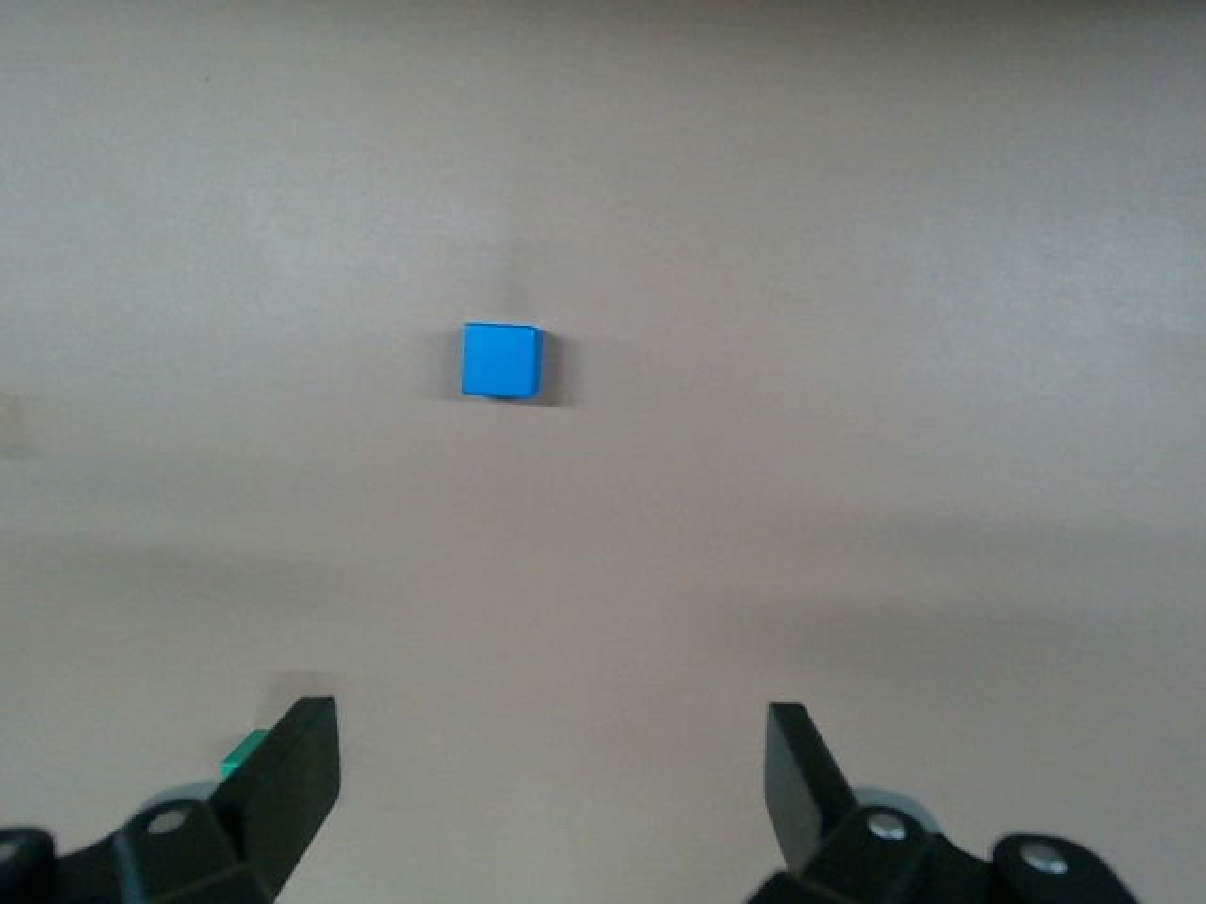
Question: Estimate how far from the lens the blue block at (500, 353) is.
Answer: 49.2 centimetres.

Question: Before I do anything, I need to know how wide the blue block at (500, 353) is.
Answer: 5.2 centimetres.

